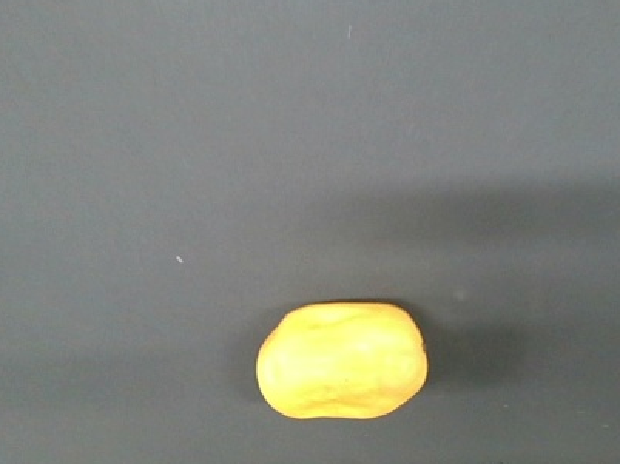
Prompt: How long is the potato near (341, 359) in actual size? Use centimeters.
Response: 9.2 centimeters

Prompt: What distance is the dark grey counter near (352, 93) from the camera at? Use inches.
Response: 12.0 inches

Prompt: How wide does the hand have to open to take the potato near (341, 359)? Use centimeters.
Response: 6.3 centimeters

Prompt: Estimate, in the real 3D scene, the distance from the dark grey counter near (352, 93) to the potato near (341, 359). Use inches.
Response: 5.3 inches

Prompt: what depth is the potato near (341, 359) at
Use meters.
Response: 0.302 meters

